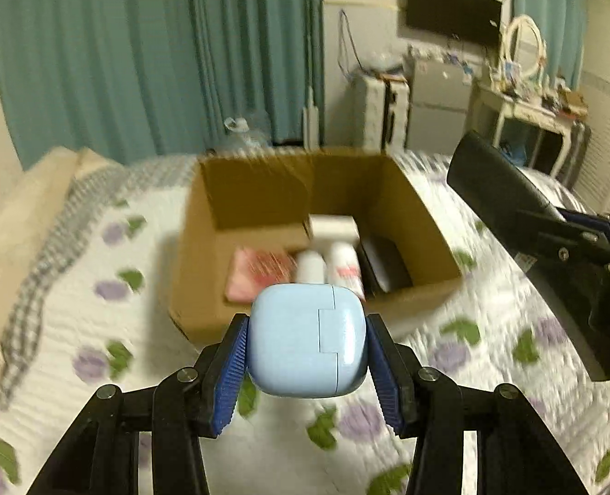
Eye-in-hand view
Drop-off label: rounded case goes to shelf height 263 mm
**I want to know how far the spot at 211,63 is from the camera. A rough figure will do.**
1673 mm

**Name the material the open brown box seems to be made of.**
cardboard

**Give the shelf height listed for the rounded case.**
263 mm

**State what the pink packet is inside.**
the open brown box

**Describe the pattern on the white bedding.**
It has purple flowers and green leaves on a white background.

